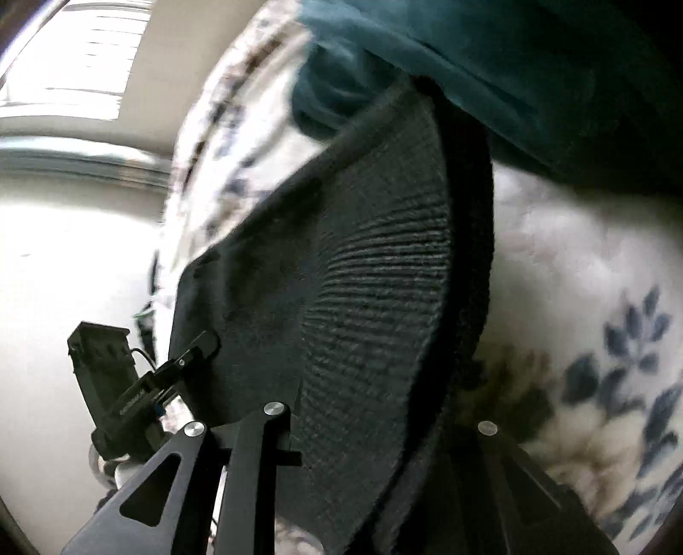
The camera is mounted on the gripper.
is point (506,448) behind point (498,165) depth-wise
Answer yes or no. No.
depth check: point (141,305) beyond point (555,386)? Answer yes or no. Yes.
Work out how much farther point (131,211) lies from the camera than point (532,398) does. About 135.9 centimeters.
Can you measure point (498,165) to point (506,448)? About 9.4 centimeters.
